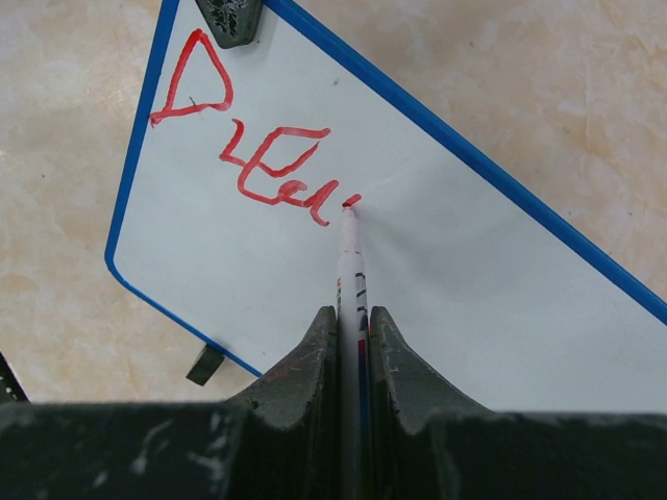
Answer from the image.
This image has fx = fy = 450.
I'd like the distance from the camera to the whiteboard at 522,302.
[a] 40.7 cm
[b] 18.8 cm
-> [b] 18.8 cm
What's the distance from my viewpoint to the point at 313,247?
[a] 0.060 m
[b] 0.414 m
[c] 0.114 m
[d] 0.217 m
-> [d] 0.217 m
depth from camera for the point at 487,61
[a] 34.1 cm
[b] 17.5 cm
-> [a] 34.1 cm
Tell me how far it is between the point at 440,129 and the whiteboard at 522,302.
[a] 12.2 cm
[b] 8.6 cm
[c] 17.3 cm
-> [b] 8.6 cm
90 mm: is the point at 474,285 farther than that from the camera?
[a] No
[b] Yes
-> [b] Yes
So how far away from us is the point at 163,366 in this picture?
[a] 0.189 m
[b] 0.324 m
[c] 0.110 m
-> [b] 0.324 m
